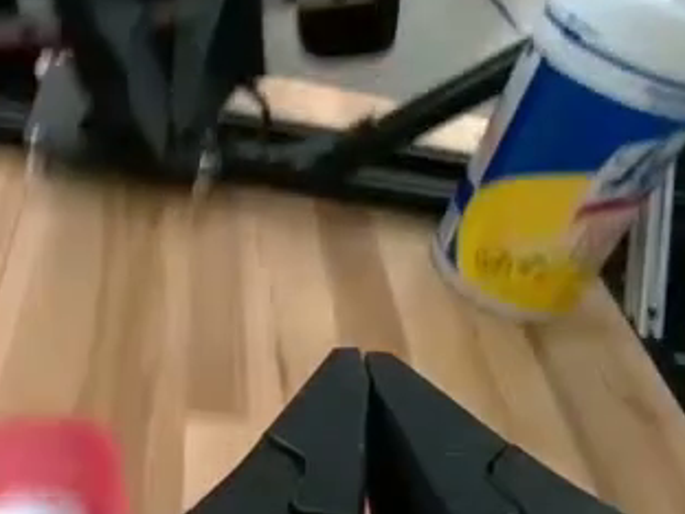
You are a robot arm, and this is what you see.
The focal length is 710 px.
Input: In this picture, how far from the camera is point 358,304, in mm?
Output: The camera is 456 mm from point 358,304.
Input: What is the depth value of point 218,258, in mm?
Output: Looks like 450 mm.
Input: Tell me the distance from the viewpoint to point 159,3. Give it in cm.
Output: Looks like 25.3 cm.
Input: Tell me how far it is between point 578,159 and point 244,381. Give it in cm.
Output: About 22.8 cm.
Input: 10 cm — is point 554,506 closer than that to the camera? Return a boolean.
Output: true
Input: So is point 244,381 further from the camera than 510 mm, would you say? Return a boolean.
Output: false
